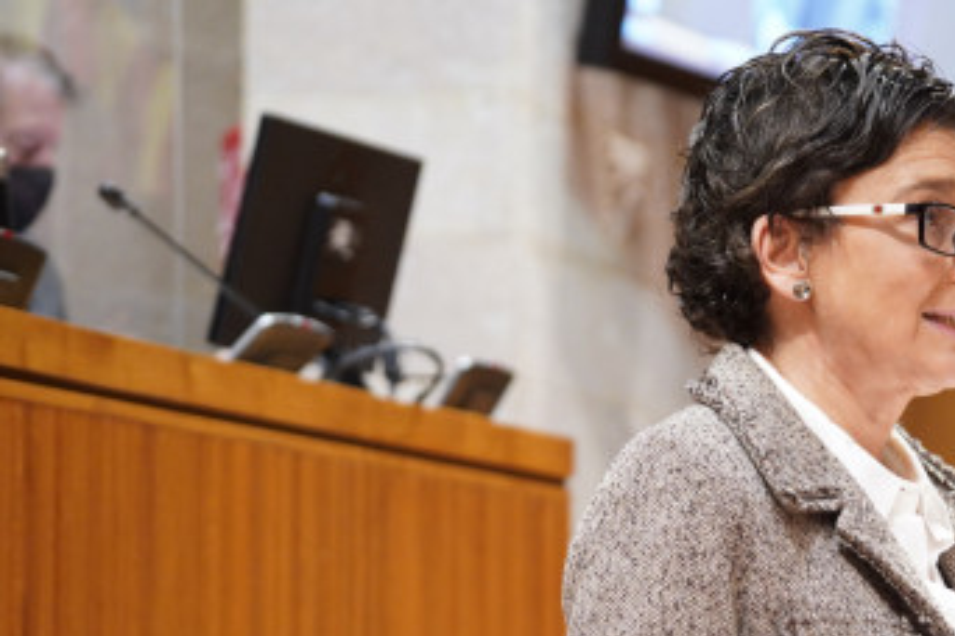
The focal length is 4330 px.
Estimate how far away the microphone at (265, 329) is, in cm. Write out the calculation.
Opposite edges: (97, 193), (330, 346)
True size across the view: about 35.2 cm
Size in pixels = sqrt((330 - 97)^2 + (346 - 193)^2) = 279 px
Depth = focal length * true size / size in pixels = 4330 * 35.2 / 279 = 546.3 cm
